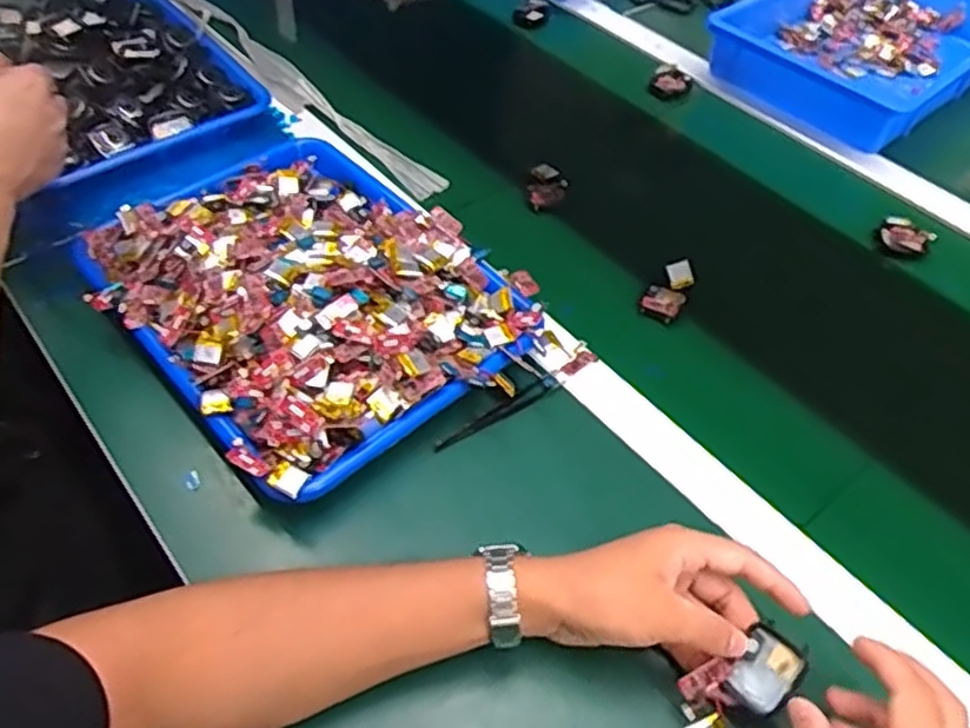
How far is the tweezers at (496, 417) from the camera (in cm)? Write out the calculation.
Opposite edges: (435, 451), (556, 379)
Actual span across the view ≈ 10.7 cm
Span in the image = √((556 - 435)² + (451 - 379)²) = 141 px
Focal length ≈ 780 px
Depth = focal length × actual span / span in the image = 780 × 10.7 / 141 = 59.2 cm
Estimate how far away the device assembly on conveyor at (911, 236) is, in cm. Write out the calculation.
Opposite edges: (880, 225), (928, 251)
Actual span across the view ≈ 5.2 cm
Span in the image = √((928 - 880)² + (251 - 225)²) = 55 px
Depth = focal length × actual span / span in the image = 780 × 5.2 / 55 = 73.7 cm
